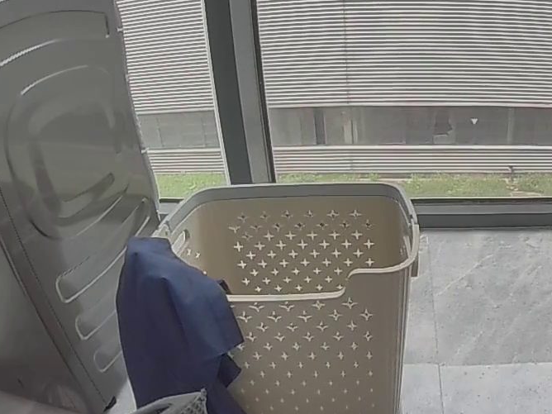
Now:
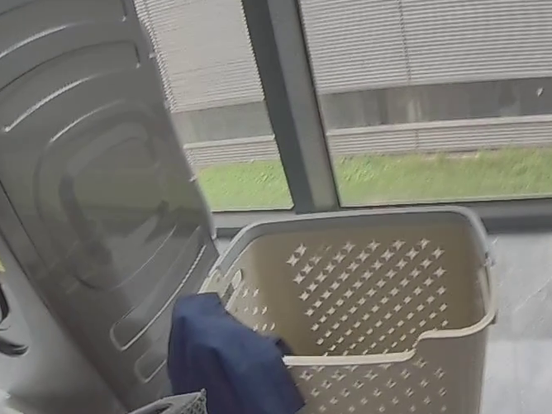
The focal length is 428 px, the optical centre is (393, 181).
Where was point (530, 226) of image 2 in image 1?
[453, 225]
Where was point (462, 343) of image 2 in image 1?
[388, 281]
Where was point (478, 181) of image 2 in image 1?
[407, 182]
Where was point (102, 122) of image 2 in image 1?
[70, 83]
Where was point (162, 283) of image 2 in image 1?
[107, 245]
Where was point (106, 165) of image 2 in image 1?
[69, 123]
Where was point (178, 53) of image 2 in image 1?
[134, 40]
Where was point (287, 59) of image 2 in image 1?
[239, 52]
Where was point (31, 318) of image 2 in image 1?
out of view
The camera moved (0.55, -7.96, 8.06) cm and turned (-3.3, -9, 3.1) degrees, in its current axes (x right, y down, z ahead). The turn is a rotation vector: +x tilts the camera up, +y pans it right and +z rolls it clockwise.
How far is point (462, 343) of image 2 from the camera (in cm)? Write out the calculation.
Same point in image 1: (388, 281)
Lens distortion: too large to triangulate
Estimated depth ~ 43.5 cm
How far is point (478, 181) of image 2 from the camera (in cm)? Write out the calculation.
Same point in image 1: (407, 182)
Lens distortion: small
Corrected for the turn = (407, 182) rotated by (3.3, 9, -3.1) degrees = (475, 154)
Parallax in y = 154 - 181 = -27 px
Pixels from centre = 154 - 181 = -27 px
Depth = (focal length * move down - pixels from centre * move ahead) / parallax = (428 * (-7.96) - (-27) * 8.06) / (-27) = (-3406.88 - (-217.62)) / (-27) = -3189.26 / (-27) = 118.1 cm
